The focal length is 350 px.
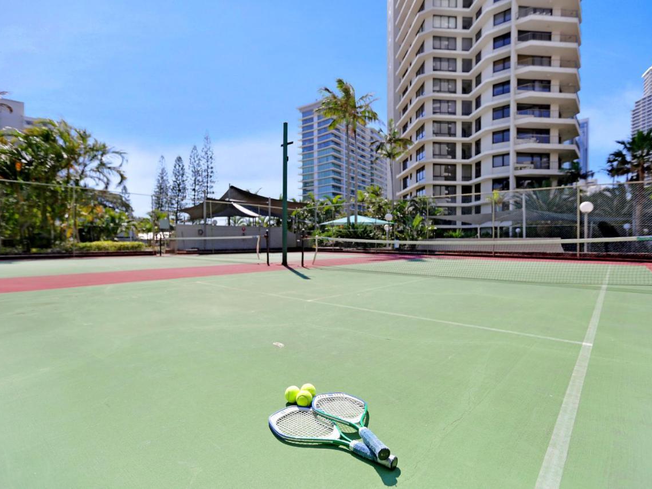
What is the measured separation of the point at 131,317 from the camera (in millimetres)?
5196

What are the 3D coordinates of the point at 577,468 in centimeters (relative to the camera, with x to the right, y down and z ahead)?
(132, 117, 178)

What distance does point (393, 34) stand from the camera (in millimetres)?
67954

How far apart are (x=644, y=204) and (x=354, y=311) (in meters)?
16.2

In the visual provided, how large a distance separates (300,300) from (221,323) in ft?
6.42

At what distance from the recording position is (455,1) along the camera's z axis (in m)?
49.1

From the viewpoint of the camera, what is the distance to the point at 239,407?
97.3 inches

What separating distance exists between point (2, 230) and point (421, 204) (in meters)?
24.1

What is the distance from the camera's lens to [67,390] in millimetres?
2780

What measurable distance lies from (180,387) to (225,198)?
25935 millimetres

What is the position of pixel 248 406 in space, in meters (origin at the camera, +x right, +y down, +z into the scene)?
(-0.55, 1.15, 2.49)

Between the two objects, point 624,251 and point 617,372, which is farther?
point 624,251

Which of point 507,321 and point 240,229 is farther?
point 240,229

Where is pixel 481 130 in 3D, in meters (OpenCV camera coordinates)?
(19.73, -14.40, 43.66)

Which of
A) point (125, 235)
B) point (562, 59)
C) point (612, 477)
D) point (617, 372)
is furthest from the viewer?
point (562, 59)

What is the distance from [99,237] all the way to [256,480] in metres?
25.2

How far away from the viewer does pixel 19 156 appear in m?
20.5

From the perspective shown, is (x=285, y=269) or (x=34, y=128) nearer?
(x=285, y=269)

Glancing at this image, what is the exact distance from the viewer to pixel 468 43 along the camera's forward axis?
163 ft

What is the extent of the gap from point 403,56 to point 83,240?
5807 centimetres

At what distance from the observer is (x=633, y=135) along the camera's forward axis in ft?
102

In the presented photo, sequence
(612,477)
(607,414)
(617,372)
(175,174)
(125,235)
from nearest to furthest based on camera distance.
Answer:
1. (612,477)
2. (607,414)
3. (617,372)
4. (125,235)
5. (175,174)

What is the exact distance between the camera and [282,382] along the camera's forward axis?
289 cm
